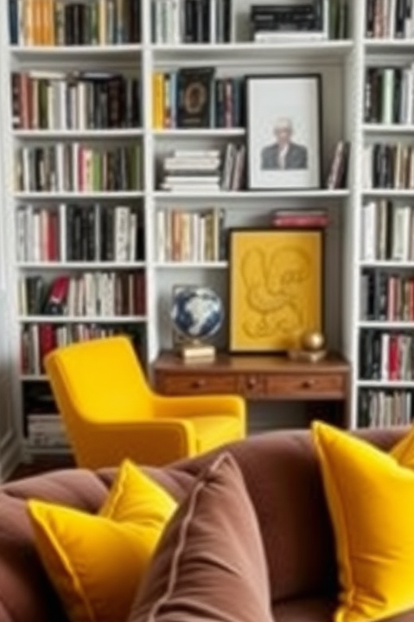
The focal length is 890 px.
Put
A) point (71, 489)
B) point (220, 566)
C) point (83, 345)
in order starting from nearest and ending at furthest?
point (220, 566)
point (71, 489)
point (83, 345)

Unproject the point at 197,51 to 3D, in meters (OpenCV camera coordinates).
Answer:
(-0.04, -1.26, 4.49)

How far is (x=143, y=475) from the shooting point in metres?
1.76

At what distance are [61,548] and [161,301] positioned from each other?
11.3 ft

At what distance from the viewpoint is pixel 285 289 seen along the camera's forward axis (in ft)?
15.1

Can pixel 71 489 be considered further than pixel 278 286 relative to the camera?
No

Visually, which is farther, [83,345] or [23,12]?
[23,12]

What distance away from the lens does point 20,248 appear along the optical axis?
15.1 feet

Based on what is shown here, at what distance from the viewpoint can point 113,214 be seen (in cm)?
457

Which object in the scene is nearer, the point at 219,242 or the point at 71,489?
the point at 71,489

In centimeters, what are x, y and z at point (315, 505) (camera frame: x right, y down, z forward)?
(25, 44, 200)

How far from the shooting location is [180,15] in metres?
4.44

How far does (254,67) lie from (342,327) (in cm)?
139

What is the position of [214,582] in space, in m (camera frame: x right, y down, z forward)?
(0.01, 0.34, 1.10)

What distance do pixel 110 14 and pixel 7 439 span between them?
2.17 metres

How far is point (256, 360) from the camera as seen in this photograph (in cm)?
441

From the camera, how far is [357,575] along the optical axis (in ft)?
6.14

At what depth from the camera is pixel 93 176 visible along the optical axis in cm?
458

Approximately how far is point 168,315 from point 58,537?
3.42 meters

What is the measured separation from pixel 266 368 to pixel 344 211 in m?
0.99

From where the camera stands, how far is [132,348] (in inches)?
164

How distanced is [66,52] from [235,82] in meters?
0.84

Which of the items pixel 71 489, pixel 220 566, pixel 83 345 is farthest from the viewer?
pixel 83 345
